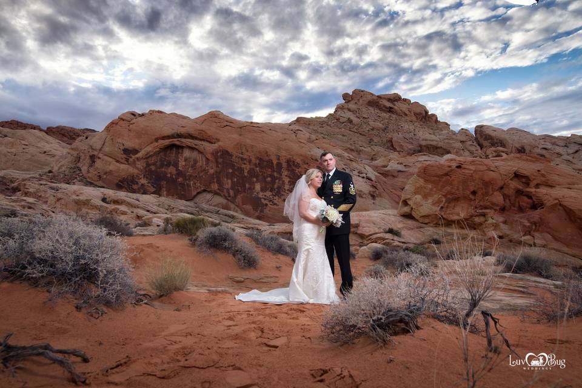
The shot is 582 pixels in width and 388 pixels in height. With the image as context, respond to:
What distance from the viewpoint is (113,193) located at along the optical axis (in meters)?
17.9

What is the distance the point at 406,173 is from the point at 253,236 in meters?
22.2

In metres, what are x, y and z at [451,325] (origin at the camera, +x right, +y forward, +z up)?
(1.37, 2.78, -1.12)

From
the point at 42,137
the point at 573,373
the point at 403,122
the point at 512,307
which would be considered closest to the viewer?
the point at 573,373

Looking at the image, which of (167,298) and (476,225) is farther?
(476,225)

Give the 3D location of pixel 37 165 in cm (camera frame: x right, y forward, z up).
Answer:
(-2396, 3088, 267)

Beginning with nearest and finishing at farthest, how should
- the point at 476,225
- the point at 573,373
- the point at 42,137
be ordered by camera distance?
the point at 573,373, the point at 476,225, the point at 42,137

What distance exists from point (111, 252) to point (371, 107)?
5816 centimetres

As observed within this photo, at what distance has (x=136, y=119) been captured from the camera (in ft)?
79.5

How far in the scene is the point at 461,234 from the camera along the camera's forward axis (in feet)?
49.9

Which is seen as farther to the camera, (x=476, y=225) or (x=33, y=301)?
(x=476, y=225)

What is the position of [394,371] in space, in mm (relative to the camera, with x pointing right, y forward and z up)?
(665, 2098, -1140)

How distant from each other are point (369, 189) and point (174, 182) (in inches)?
572

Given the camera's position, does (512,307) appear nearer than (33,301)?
No

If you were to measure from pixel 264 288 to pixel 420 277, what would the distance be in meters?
4.91

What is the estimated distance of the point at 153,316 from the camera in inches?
160

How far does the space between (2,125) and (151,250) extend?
181 ft

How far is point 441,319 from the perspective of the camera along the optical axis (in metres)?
2.85

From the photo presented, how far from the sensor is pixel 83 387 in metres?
2.10

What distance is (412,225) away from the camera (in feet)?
53.6

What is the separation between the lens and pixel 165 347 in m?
2.93

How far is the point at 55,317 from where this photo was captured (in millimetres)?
3227

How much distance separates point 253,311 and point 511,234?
46.3ft
